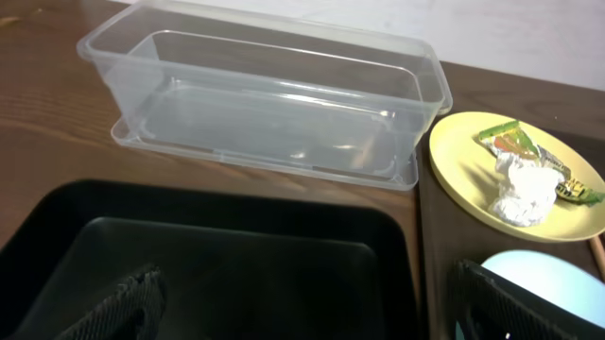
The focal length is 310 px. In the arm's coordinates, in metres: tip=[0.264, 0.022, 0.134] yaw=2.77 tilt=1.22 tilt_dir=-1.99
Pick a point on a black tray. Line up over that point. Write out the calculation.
Black tray: pixel (286, 269)
Going straight down, the gripper lands: below the image
Error right in the image ~ 0.004 m
Error up in the image ~ 0.070 m
Image right, in the arm's axes = (cos(yaw), sin(yaw)) = (cos(2.77), sin(2.77)) = (-0.932, 0.363)
Image up, in the arm's axes = (-sin(yaw), cos(yaw)) = (-0.363, -0.932)
Move = error right * image right + error up * image up = 0.004 * (-0.932, 0.363) + 0.070 * (-0.363, -0.932) = (-0.029, -0.064) m
Target = tip + move = (0.264, 0.022) + (-0.029, -0.064) = (0.235, -0.042) m
Distance to move = sqrt((-0.029)**2 + (-0.064)**2) = 0.070 m
Lined up to begin with (within 0.02 m)? 0.070 >= 0.02, so no
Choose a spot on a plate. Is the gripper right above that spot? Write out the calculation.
Plate: pixel (463, 161)
Going straight down, the gripper lands: below the image
Error right in the image ~ 0.199 m
Error up in the image ~ 0.208 m
Image right, in the arm's axes = (cos(yaw), sin(yaw)) = (cos(2.77), sin(2.77)) = (-0.932, 0.363)
Image up, in the arm's axes = (-sin(yaw), cos(yaw)) = (-0.363, -0.932)
Move = error right * image right + error up * image up = 0.199 * (-0.932, 0.363) + 0.208 * (-0.363, -0.932) = (-0.261, -0.122) m
Target = tip + move = (0.264, 0.022) + (-0.261, -0.122) = (0.003, -0.100) m
Distance to move = sqrt((-0.261)**2 + (-0.122)**2) = 0.288 m
Lined up (within 0.02 m)? 0.288 >= 0.02, so no
